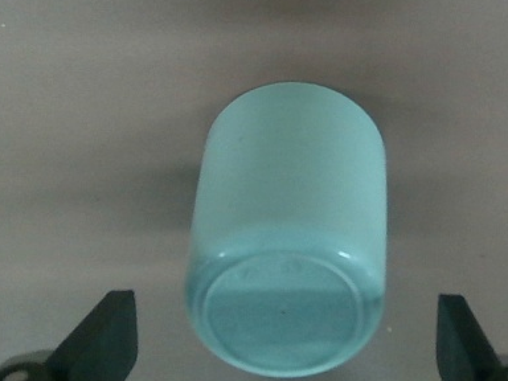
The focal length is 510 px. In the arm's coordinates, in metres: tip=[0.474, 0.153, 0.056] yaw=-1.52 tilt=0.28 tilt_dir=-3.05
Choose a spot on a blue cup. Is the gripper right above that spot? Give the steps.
Blue cup: pixel (289, 230)
Where the gripper would land: (292, 306)
Offset right in the picture: about 0.001 m
Offset up in the picture: about 0.041 m
Picture right, in the arm's axes = (cos(yaw), sin(yaw)) = (cos(-1.52), sin(-1.52)) = (0.051, -0.999)
Picture up, in the arm's axes = (-sin(yaw), cos(yaw)) = (0.999, 0.051)
Move = offset right * picture right + offset up * picture up = 0.001 * (0.051, -0.999) + 0.041 * (0.999, 0.051) = (0.041, 0.001) m
New position = tip + move = (0.474, 0.153) + (0.041, 0.001) = (0.515, 0.154) m
Distance to move = sqrt(0.041^2 + 0.001^2) = 0.041 m
Lined up (within 0.02 m)? 0.041 >= 0.02, so no
